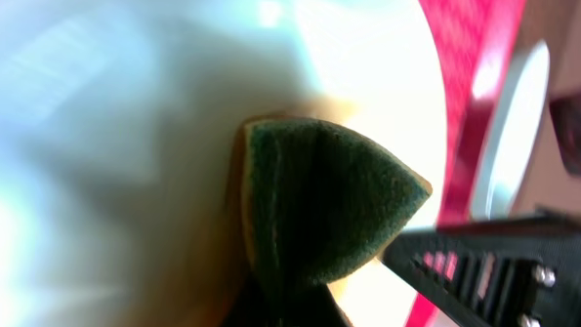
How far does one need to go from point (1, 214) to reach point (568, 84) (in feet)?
2.616

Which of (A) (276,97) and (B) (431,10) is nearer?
(A) (276,97)

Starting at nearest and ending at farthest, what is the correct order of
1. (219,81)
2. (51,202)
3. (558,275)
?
(51,202) < (219,81) < (558,275)

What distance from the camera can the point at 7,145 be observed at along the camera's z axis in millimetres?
50

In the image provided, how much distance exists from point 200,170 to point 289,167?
0.073ft

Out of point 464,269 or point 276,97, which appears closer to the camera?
point 276,97

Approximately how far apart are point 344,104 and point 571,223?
10.7 centimetres

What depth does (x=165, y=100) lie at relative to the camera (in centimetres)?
6.8

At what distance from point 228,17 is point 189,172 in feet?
0.125

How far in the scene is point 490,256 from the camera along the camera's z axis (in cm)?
13.3

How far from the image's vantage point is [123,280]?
7.1 centimetres

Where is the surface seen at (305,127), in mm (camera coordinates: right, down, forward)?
(4, -10, 84)

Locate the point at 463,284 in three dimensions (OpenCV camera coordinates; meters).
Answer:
(0.077, 0.054, 0.140)

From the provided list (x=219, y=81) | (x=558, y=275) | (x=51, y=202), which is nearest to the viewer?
(x=51, y=202)

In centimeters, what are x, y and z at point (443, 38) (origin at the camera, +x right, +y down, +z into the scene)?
(8.0, -6.5, 16.5)

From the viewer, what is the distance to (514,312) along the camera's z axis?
0.429ft

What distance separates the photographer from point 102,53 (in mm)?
57

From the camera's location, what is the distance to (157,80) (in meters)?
0.066

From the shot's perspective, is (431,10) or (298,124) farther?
(431,10)

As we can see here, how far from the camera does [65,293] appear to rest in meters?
0.062

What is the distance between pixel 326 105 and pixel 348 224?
0.133 ft

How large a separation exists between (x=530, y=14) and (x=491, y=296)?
31.4 centimetres

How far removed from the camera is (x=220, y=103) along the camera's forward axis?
78 mm
